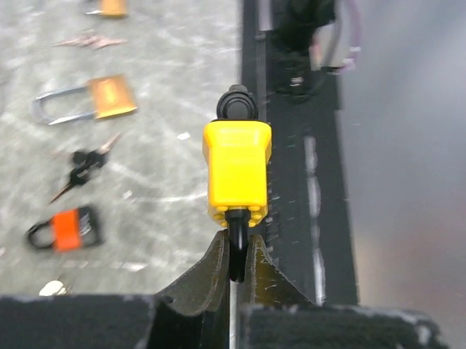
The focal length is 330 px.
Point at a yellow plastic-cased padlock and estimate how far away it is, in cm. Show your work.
Position in the image: (236, 146)
Endpoints: (237, 120), (237, 208)
Size in the image = 208 - 120 = 88 px
Actual size ≈ 3.4 cm
Depth = focal length × actual size / size in the image = 330 × 3.4 / 88 = 12.8 cm
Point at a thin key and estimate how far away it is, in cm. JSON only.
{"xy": [79, 176], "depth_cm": 38.1}
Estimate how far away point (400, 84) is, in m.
0.556
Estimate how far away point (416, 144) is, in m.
0.522
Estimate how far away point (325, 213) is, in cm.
44.5
